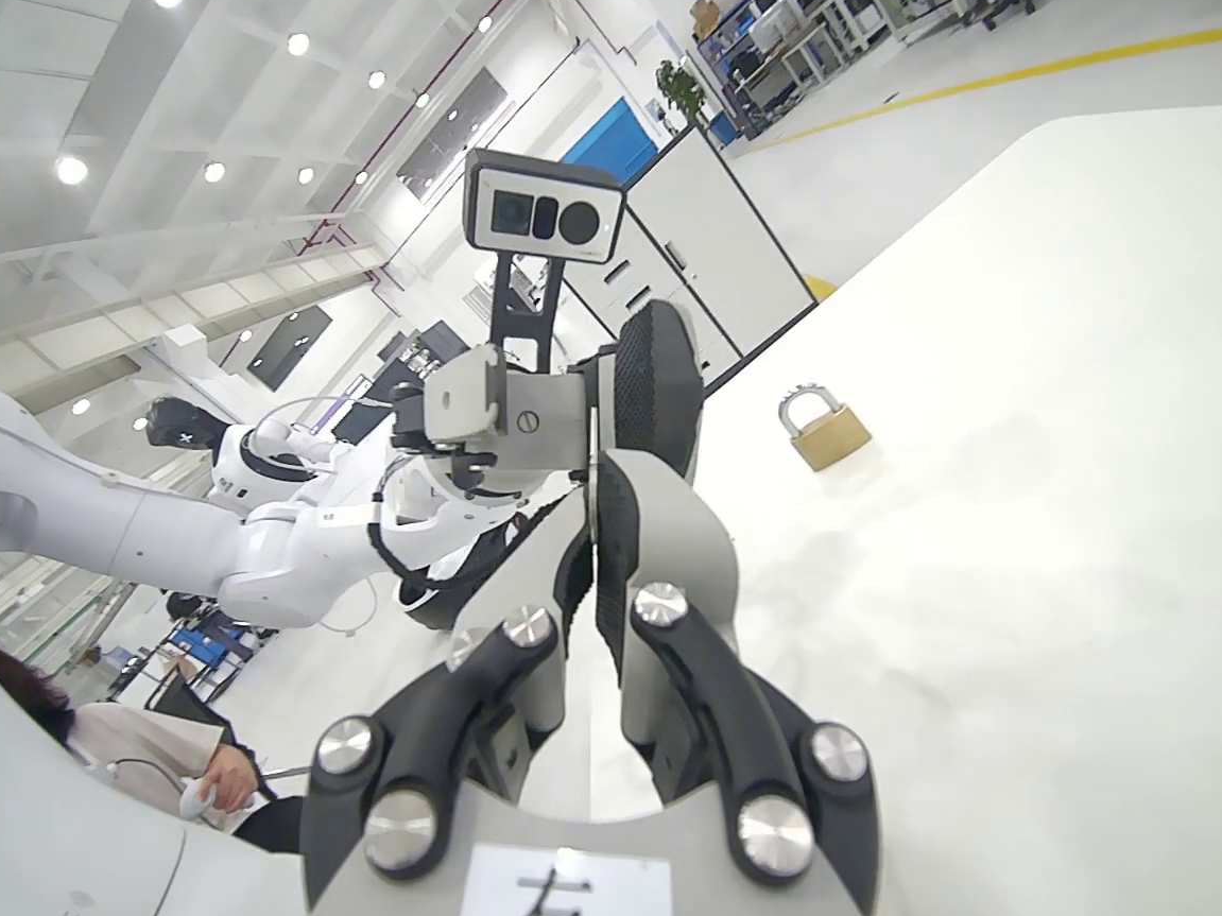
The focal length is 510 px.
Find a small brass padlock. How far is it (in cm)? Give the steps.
Location: (827, 439)
Edges: (793, 445), (843, 405)
Span in the image = sqrt((843 - 793)**2 + (445 - 405)**2) = 64 px
True span ~ 4.0 cm
Depth = focal length * true span / span in the image = 510 * 4.0 / 64 = 31.9 cm
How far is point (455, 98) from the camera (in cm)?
544.1
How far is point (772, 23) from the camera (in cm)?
452.4
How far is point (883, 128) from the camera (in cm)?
304.3
